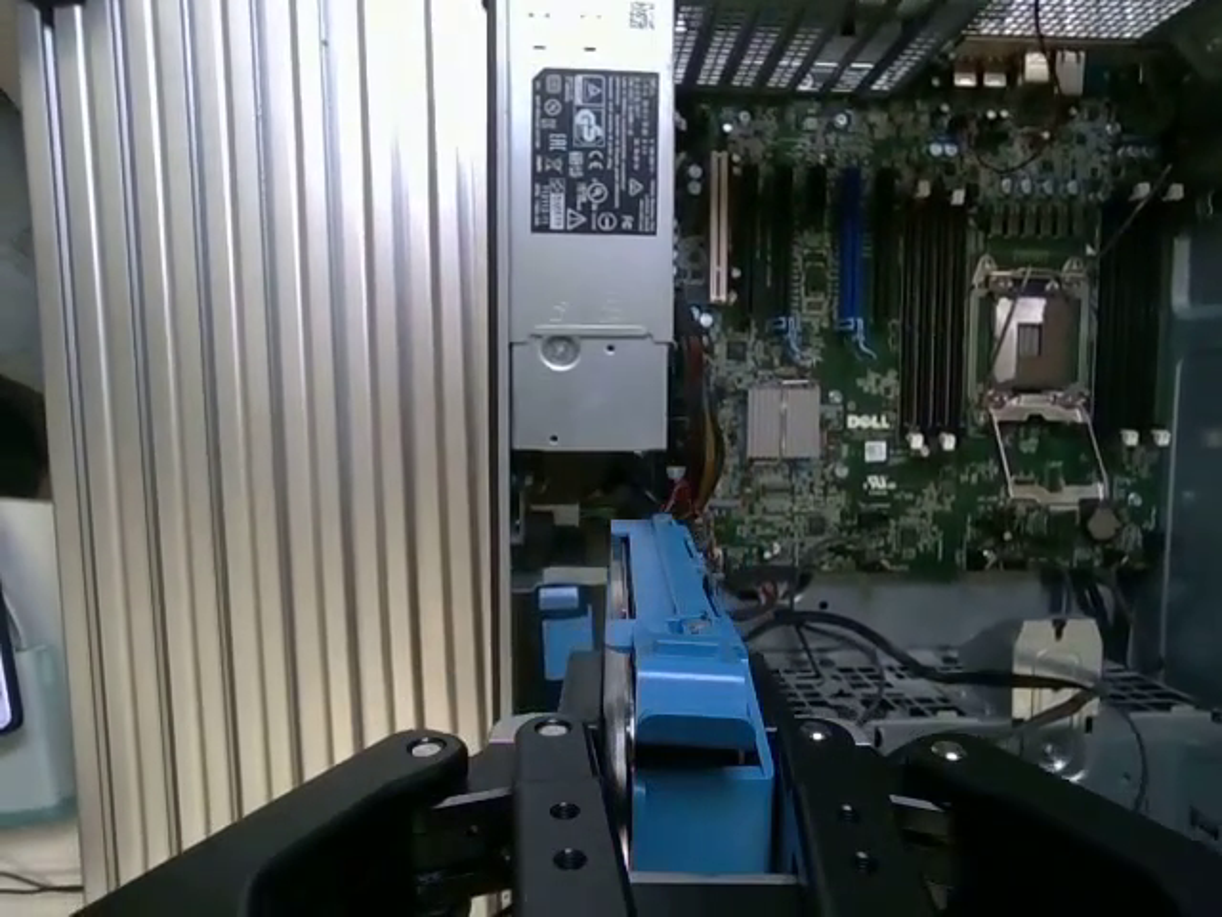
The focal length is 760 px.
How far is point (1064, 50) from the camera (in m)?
0.421
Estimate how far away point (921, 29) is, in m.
0.368
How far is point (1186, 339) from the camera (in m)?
0.458
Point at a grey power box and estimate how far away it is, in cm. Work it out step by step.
Location: (587, 77)
Opposite edges: (499, 225), (671, 225)
Size in the image = 671 − 499 = 172 px
Physical size ≈ 6.9 cm
Depth = focal length × physical size ÷ size in the image = 760 × 6.9 ÷ 172 = 30.5 cm
